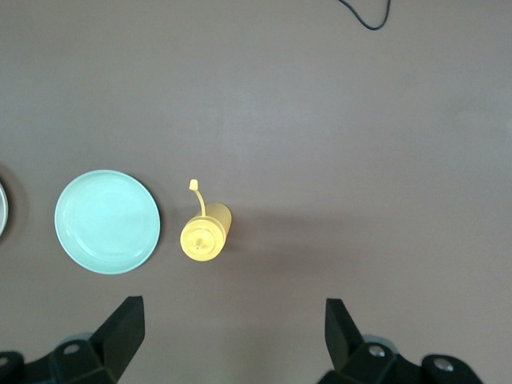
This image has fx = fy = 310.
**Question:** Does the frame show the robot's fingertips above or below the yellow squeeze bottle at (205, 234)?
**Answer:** Below.

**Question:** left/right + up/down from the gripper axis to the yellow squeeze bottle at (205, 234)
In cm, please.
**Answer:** Left by 6.0 centimetres and down by 2.8 centimetres.

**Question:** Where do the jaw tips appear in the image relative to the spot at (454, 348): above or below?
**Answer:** Above.

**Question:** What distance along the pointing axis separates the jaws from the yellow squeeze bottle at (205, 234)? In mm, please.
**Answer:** 267 millimetres.

